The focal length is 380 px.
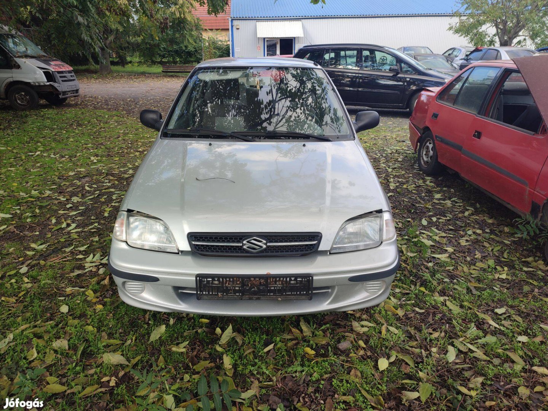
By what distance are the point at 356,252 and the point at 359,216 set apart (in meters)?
0.22

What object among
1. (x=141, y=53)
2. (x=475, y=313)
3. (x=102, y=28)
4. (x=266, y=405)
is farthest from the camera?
(x=141, y=53)

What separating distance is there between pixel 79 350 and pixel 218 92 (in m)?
2.30

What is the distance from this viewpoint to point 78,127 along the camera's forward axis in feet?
28.1

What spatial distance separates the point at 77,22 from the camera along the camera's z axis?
9031mm

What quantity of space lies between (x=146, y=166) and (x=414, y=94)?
27.4ft

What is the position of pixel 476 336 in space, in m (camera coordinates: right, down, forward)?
(1.35, 0.88, 2.57)

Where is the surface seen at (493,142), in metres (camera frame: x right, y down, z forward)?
(2.21, -0.63, 3.87)

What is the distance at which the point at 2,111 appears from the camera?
977 centimetres

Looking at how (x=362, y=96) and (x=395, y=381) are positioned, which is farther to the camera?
(x=362, y=96)

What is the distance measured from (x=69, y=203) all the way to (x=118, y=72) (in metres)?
20.9

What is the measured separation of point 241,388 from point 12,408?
3.93 feet

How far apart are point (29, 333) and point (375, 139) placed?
6.70 m

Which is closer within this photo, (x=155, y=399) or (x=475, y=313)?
(x=155, y=399)

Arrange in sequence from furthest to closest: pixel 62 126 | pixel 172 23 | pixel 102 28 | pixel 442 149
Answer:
pixel 172 23 → pixel 102 28 → pixel 62 126 → pixel 442 149

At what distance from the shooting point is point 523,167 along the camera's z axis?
135 inches

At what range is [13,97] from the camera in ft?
32.0

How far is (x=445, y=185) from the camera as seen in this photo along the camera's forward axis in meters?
5.22

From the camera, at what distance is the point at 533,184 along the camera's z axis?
10.8ft

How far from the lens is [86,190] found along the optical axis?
4992 millimetres

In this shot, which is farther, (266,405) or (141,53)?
(141,53)

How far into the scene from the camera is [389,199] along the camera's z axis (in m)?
4.70

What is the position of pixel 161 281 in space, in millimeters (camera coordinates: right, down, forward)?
(-642, 435, 2201)
